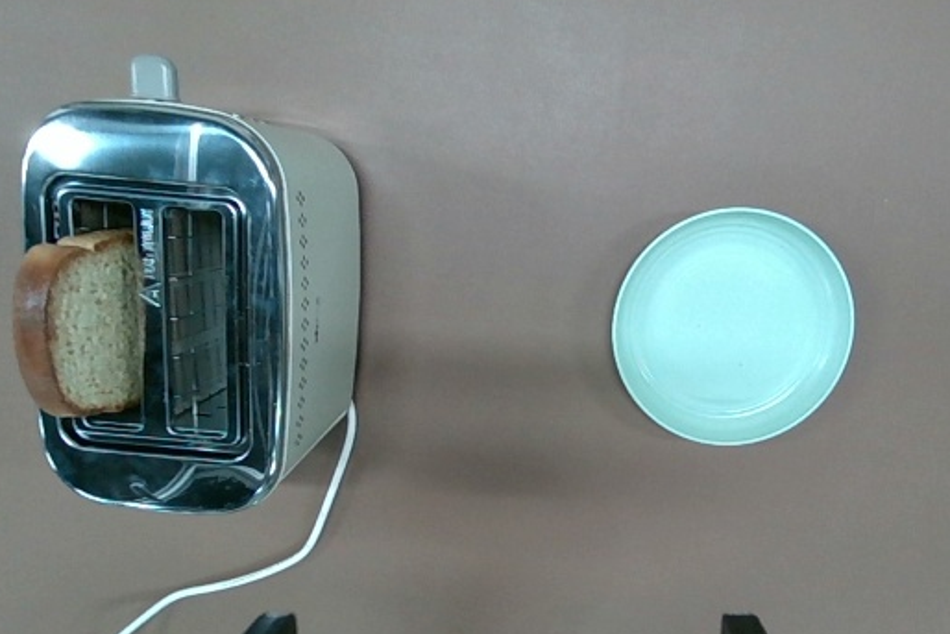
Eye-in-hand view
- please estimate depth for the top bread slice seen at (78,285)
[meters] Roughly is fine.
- 0.40 meters.
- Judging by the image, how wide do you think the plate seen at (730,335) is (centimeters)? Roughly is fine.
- 20 centimeters.
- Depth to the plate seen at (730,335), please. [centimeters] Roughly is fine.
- 61 centimeters.
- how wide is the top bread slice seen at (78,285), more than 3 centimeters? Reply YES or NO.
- YES.
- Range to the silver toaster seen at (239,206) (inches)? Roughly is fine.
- 16 inches.
